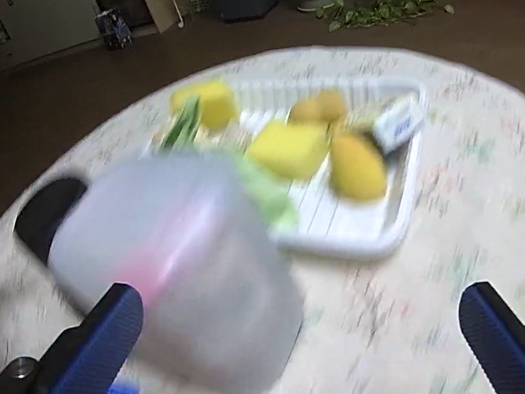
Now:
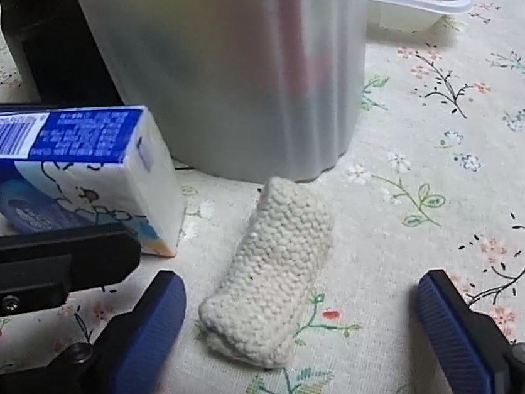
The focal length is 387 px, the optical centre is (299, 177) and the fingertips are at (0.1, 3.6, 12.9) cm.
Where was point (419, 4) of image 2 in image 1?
[356, 249]
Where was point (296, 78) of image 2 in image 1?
[214, 375]
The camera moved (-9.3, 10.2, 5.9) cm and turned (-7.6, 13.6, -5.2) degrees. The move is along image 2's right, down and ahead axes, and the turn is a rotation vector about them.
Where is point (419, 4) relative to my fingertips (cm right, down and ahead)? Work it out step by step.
In image 1: (356, 249)
Lens distortion: too large to triangulate
Depth by eye ≈ 18.3 cm
Right of the camera ≈ 6.4 cm
Down from the camera ≈ -9.1 cm
From the fingertips = (right, down, depth) - fingertips = (6.4, -9.1, 18.3) - (0.1, 3.6, 12.9) = (6.3, -12.7, 5.4) cm
Would closing now pinch that exact spot? no
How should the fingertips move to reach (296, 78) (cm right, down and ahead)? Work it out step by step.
In image 1: (214, 375)
Lens distortion: too large to triangulate
Depth by eye ≈ 11.5 cm
Right of the camera = (x - centre x) × depth / focal length = (296 - 299) × 11.5 / 387 = -0.1 cm
Down from the camera = (y - centre y) × depth / focal length = (78 - 177) × 11.5 / 387 = -2.9 cm
From the fingertips = (right, down, depth) - fingertips = (-0.1, -2.9, 11.5) - (0.1, 3.6, 12.9) = (-0.2, -6.5, -1.4) cm
Would closing now pinch that exact spot? no
